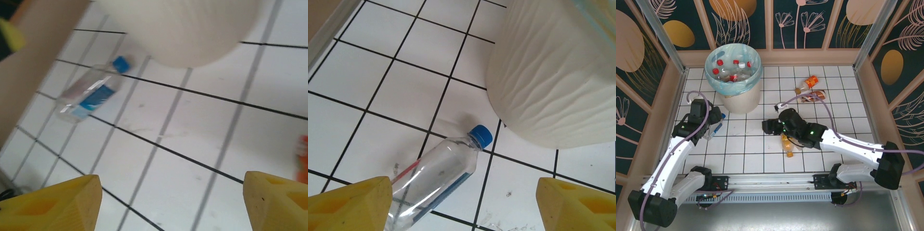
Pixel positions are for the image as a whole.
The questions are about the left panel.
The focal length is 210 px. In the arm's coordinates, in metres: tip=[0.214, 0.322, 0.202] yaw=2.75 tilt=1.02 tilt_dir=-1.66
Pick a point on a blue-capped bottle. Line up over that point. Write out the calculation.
Blue-capped bottle: at (91, 93)
Where the gripper would land: (240, 202)
Gap right in the picture ≈ -0.222 m
Gap up in the picture ≈ 0.187 m
Picture right, in the arm's axes = (cos(yaw), sin(yaw)) = (cos(2.75), sin(2.75)) = (-0.924, 0.382)
Picture up, in the arm's axes = (-sin(yaw), cos(yaw)) = (-0.382, -0.924)
Move = gap right × picture right + gap up × picture up = -0.222 × (-0.924, 0.382) + 0.187 × (-0.382, -0.924) = (0.134, -0.258) m
Goal = tip + move = (0.214, 0.322) + (0.134, -0.258) = (0.348, 0.064) m
Length of the move = √(0.134² + (-0.258)²) = 0.291 m
Lined up before the move (within 0.02 m)? 0.291 ≥ 0.02, so no
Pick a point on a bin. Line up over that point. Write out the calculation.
Bin: at (177, 17)
Where the gripper would land: (240, 202)
Gap right in the picture ≈ -0.019 m
Gap up in the picture ≈ 0.192 m
Picture right, in the arm's axes = (cos(yaw), sin(yaw)) = (cos(2.75), sin(2.75)) = (-0.924, 0.382)
Picture up, in the arm's axes = (-sin(yaw), cos(yaw)) = (-0.382, -0.924)
Move = gap right × picture right + gap up × picture up = -0.019 × (-0.924, 0.382) + 0.192 × (-0.382, -0.924) = (-0.056, -0.185) m
Goal = tip + move = (0.214, 0.322) + (-0.056, -0.185) = (0.158, 0.137) m
Length of the move = √((-0.056)² + (-0.185)²) = 0.193 m
Lined up before the move (within 0.02 m)? 0.193 ≥ 0.02, so no
